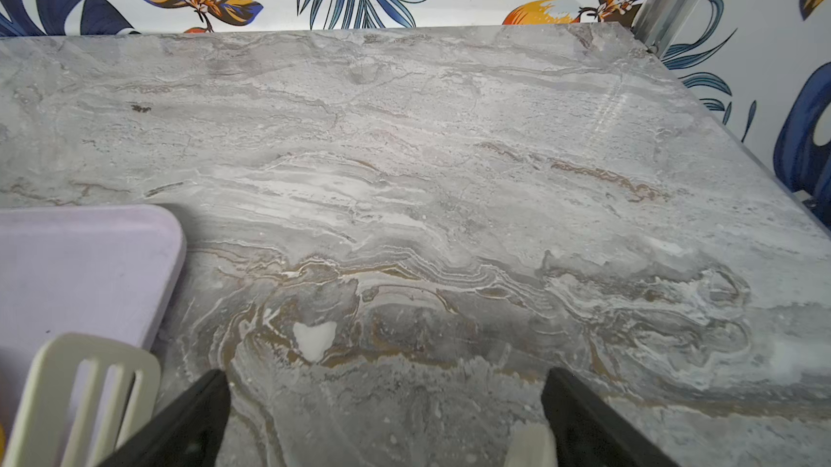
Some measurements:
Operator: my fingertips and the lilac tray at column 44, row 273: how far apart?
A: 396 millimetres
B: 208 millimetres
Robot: B: 208 millimetres
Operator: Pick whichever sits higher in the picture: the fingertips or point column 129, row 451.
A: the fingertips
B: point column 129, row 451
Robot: A: the fingertips
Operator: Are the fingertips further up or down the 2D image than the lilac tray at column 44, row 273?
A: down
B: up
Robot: A: down
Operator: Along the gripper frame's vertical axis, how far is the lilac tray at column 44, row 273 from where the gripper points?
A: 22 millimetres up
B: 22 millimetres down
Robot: B: 22 millimetres down
